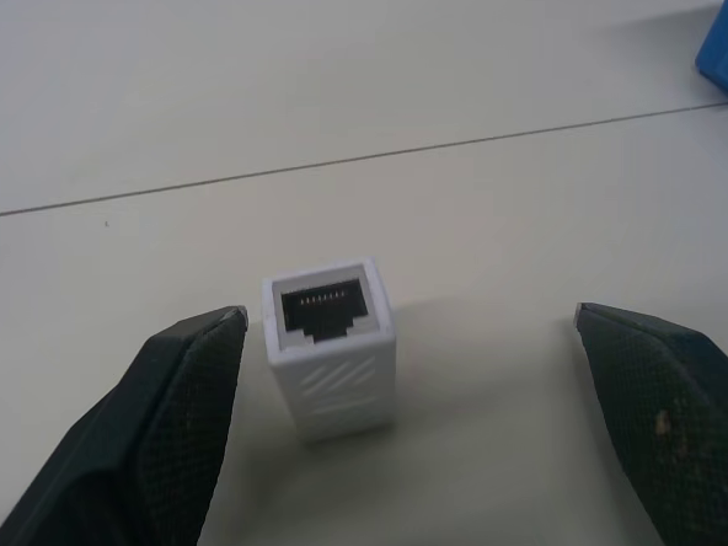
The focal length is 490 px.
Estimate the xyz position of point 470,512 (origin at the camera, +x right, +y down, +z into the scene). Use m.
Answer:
(0.018, 0.042, 0.084)

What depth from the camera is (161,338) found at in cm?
7.5

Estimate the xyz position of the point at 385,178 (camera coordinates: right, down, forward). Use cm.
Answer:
(0.6, -2.7, 14.1)

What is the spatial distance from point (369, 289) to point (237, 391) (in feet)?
0.12

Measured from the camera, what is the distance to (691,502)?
0.06 metres

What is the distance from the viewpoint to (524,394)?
3.83 inches

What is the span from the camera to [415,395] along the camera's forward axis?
98 millimetres

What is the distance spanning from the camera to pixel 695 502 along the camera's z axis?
61 millimetres

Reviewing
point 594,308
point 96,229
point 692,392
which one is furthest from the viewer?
point 96,229

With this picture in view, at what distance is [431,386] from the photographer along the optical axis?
0.10 meters

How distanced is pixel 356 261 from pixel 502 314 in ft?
0.13

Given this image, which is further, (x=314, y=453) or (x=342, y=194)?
(x=342, y=194)

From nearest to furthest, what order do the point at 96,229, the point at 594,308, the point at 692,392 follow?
the point at 692,392, the point at 594,308, the point at 96,229

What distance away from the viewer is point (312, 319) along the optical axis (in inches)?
3.28

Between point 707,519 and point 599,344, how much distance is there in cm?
3.3

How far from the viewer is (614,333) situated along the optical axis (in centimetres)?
8.4

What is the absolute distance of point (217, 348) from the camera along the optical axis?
0.08 m

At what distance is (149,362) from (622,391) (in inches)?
2.93

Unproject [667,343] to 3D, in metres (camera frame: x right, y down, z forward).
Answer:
(0.044, 0.010, 0.070)

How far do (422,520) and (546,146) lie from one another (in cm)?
11.3

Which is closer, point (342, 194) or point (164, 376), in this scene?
point (164, 376)

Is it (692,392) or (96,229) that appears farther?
(96,229)

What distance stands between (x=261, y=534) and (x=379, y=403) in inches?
1.17
